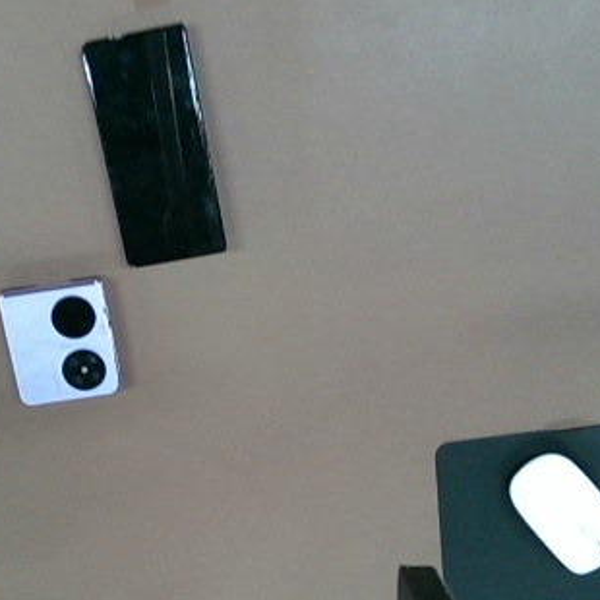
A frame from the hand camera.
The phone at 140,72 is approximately 0.071 m in width.
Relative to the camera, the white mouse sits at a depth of 0.571 m.
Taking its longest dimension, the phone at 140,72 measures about 0.154 m.
